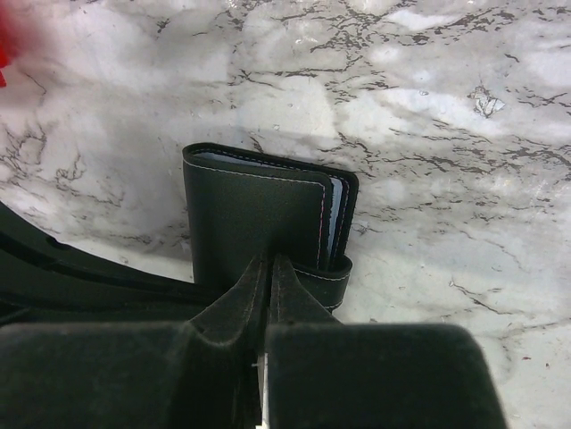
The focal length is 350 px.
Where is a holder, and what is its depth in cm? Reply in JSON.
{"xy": [254, 215], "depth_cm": 14.8}
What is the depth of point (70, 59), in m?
0.17
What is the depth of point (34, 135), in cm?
19.9
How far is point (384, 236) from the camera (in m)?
0.16
